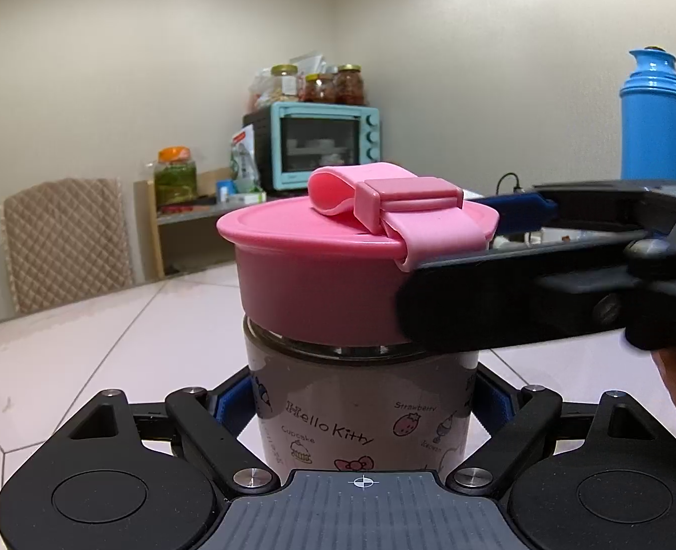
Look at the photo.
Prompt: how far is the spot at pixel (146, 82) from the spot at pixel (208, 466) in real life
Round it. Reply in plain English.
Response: The distance from the spot at pixel (208, 466) to the spot at pixel (146, 82) is 131 cm.

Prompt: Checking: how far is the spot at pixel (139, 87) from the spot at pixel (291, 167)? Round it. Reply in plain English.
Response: Measured in 3D, the distance from the spot at pixel (139, 87) to the spot at pixel (291, 167) is 60 cm.

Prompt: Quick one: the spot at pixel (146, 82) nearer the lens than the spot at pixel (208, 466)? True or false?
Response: False.

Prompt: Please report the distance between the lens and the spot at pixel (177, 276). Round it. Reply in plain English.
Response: The spot at pixel (177, 276) appears at a camera distance of 56 cm.

